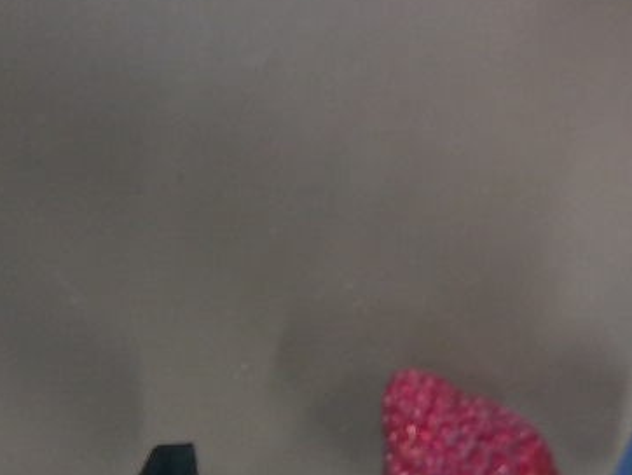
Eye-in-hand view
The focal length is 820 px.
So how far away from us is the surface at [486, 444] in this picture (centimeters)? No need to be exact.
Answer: 14
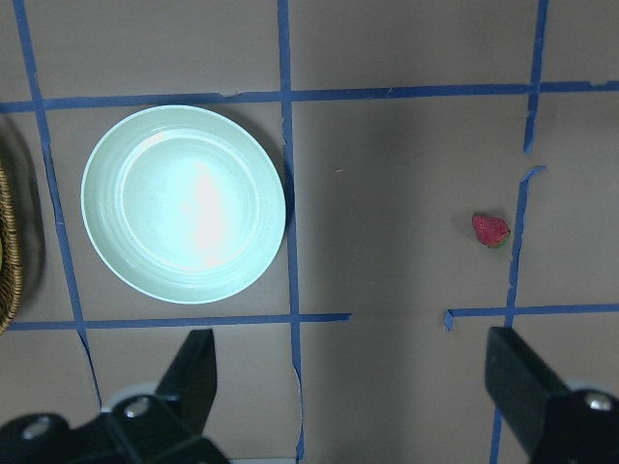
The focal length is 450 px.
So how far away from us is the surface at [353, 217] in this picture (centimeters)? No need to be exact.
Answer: 47
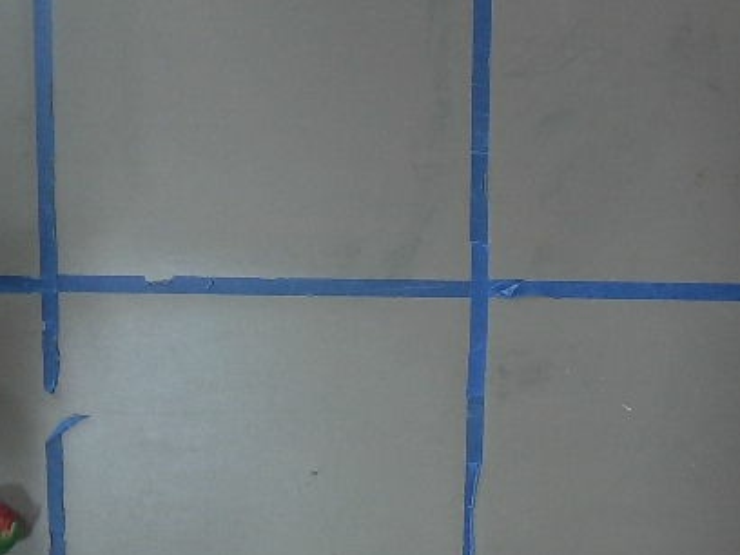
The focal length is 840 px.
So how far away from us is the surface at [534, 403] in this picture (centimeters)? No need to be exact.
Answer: 48
